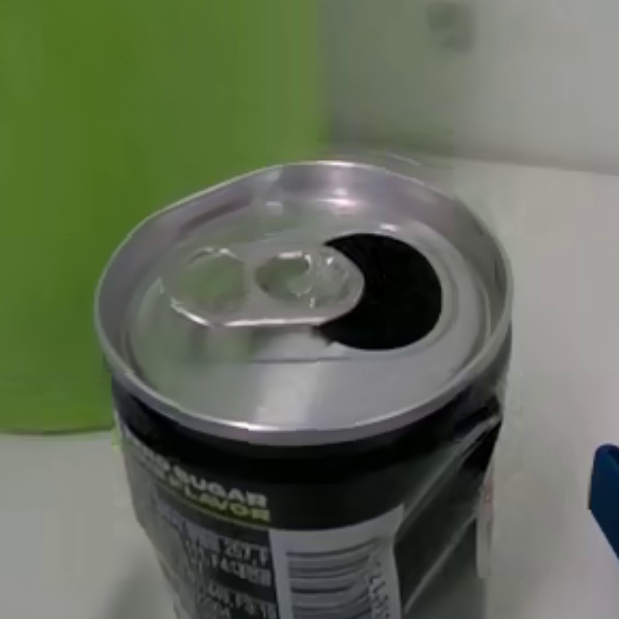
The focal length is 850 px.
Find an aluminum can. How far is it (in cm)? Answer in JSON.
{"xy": [309, 495], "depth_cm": 9.1}
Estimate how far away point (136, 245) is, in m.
0.116
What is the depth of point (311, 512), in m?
0.092
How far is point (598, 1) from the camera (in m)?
0.270
